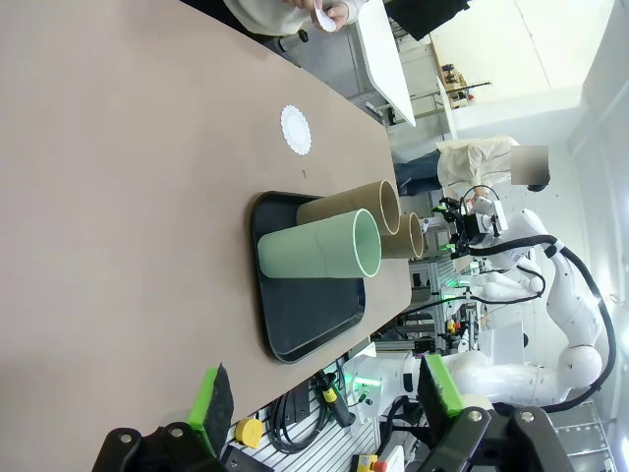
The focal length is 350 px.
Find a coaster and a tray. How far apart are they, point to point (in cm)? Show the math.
Coaster: at (296, 131), depth ≈ 63.8 cm
Tray: at (306, 325), depth ≈ 58.1 cm
Difference across the image ≈ 34.6 cm
Depth difference = 63.8 - 58.1 = 5.7 cm
Straight-line distance = √(difference across the image² + depth difference²) = √(34.6² + 5.7²) = 35.1 cm
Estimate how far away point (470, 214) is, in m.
0.832
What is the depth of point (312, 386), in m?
0.811
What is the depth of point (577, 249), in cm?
401.6
